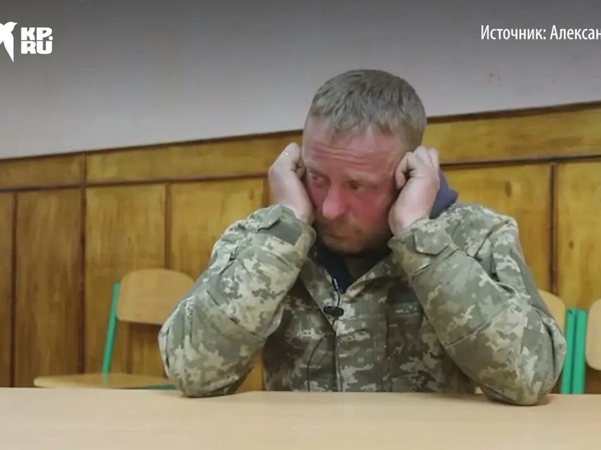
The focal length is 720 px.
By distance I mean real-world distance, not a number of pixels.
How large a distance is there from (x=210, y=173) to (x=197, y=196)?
0.36ft

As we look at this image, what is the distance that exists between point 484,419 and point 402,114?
21.2 inches

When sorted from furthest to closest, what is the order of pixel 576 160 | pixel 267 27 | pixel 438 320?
pixel 267 27, pixel 576 160, pixel 438 320

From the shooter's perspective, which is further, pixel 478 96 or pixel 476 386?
pixel 478 96

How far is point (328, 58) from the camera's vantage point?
2613 millimetres

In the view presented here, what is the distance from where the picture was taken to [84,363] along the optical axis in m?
3.29

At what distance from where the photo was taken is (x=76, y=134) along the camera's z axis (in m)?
3.33

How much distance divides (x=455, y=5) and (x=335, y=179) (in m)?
1.42

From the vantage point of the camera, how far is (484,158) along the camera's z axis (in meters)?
2.29

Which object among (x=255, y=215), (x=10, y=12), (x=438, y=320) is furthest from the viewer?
(x=10, y=12)

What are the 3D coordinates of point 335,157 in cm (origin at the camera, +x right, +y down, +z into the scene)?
(6, -11, 117)

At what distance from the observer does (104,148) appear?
3.22 m

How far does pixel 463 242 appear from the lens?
1.21 metres

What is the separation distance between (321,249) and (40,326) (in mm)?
2545

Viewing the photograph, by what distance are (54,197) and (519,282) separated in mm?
2703

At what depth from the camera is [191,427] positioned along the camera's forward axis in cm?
85

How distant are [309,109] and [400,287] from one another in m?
0.35

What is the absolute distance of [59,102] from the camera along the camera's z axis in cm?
339

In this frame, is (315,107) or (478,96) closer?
(315,107)

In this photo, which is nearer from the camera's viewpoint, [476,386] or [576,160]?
[476,386]

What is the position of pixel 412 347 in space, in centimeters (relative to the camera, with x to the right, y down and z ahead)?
(19, 21, 124)

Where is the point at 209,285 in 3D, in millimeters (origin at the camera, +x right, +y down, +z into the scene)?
(-146, 98, 1164)

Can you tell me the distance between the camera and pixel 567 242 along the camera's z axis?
2.15 m
